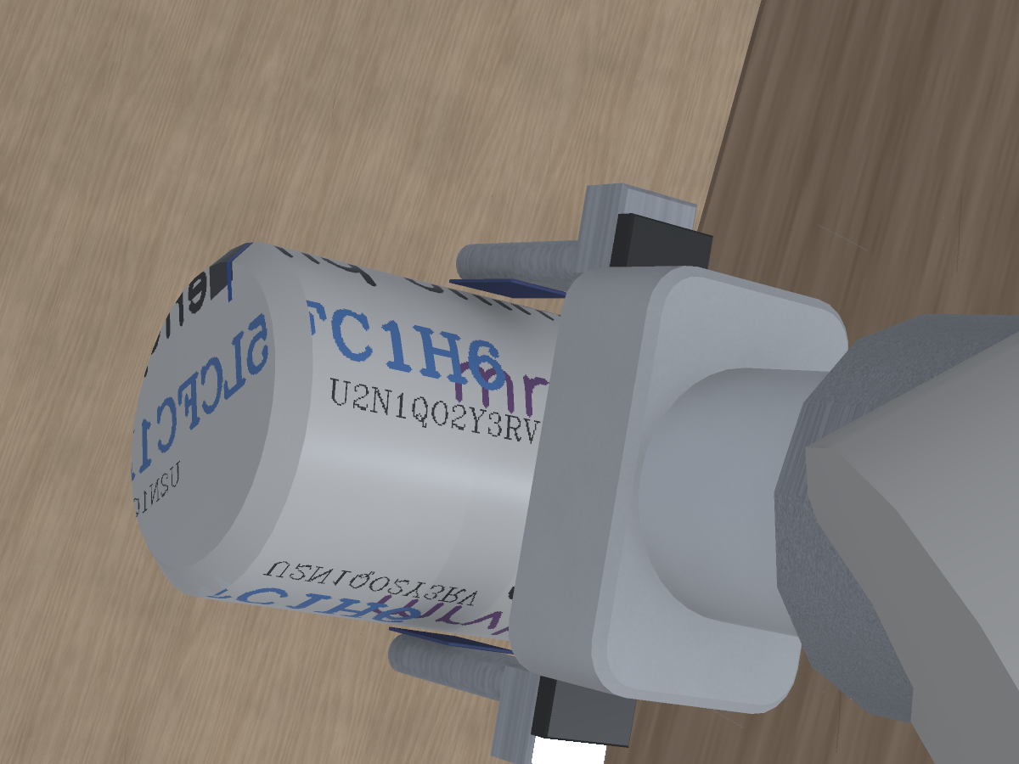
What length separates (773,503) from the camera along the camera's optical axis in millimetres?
385

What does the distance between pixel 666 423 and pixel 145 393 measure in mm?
161

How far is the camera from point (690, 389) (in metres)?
0.423

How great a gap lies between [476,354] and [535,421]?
2.1 cm

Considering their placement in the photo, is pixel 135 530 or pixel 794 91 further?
pixel 135 530

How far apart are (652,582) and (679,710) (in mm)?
417

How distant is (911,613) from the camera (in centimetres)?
32.2

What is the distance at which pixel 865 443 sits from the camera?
0.312 m

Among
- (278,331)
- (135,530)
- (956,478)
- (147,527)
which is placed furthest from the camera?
(135,530)

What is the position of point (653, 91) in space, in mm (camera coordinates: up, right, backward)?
(225, 111, -1680)

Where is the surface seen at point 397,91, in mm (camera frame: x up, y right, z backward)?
(227, -87, -1689)

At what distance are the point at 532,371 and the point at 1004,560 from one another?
23.1 centimetres

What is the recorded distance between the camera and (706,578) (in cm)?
40.7

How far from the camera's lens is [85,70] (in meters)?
1.705

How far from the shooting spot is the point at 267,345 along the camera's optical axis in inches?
18.80

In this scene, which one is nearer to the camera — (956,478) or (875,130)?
(956,478)

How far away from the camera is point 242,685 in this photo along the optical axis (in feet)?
5.220
